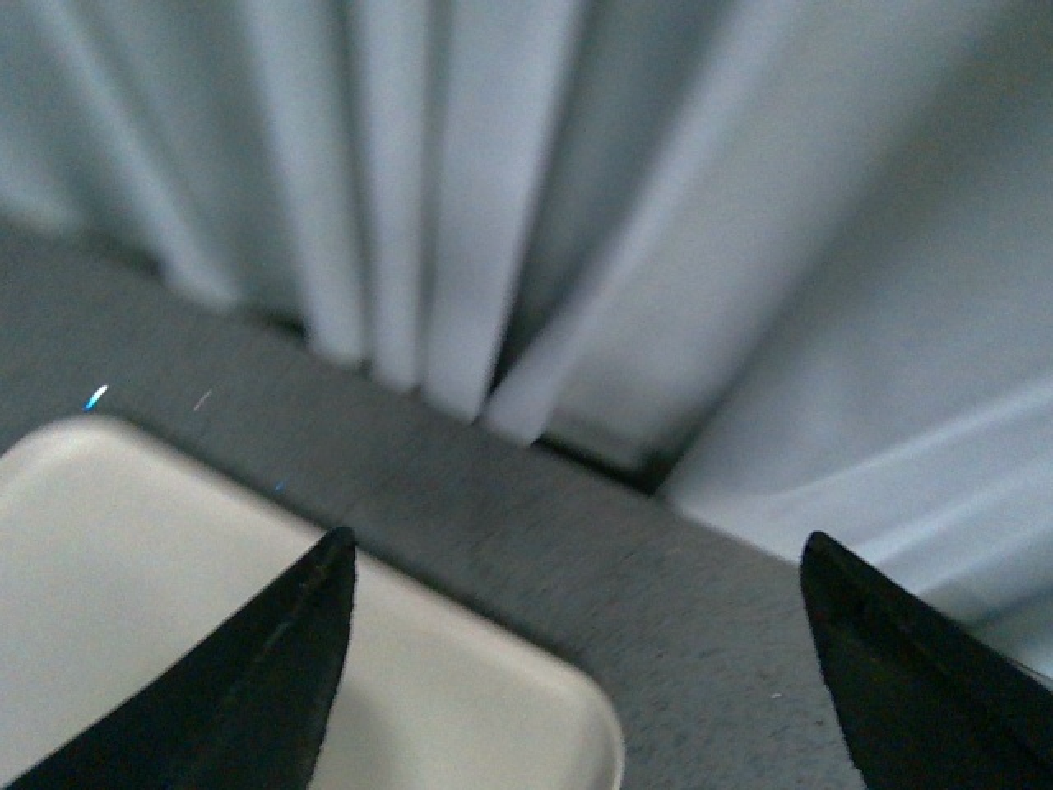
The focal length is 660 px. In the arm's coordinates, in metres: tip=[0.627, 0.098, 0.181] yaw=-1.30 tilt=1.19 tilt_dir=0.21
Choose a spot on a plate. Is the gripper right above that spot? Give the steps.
Plate: at (494, 710)
Where the gripper would land: (462, 766)
Gap right in the picture ≈ 0.011 m
Gap up in the picture ≈ 0.022 m
Picture right, in the arm's axes = (cos(yaw), sin(yaw)) = (cos(-1.30), sin(-1.30)) = (0.267, -0.964)
Picture up, in the arm's axes = (-sin(yaw), cos(yaw)) = (0.964, 0.267)
Move = gap right × picture right + gap up × picture up = 0.011 × (0.267, -0.964) + 0.022 × (0.964, 0.267) = (0.024, -0.005) m
Goal = tip + move = (0.627, 0.098) + (0.024, -0.005) = (0.651, 0.093) m
Length of the move = √(0.024² + (-0.005)²) = 0.025 m
Lined up (within 0.02 m)? 0.025 ≥ 0.02, so no
